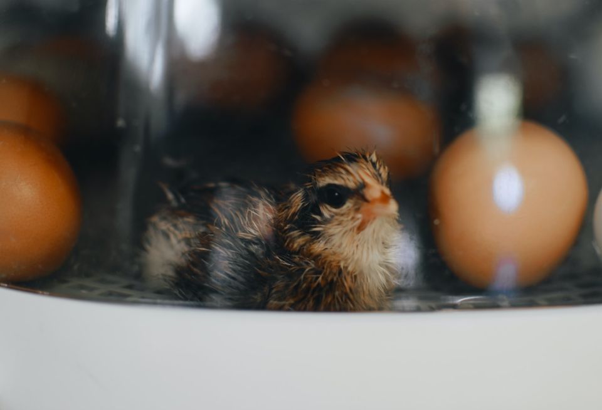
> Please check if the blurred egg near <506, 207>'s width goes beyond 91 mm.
No.
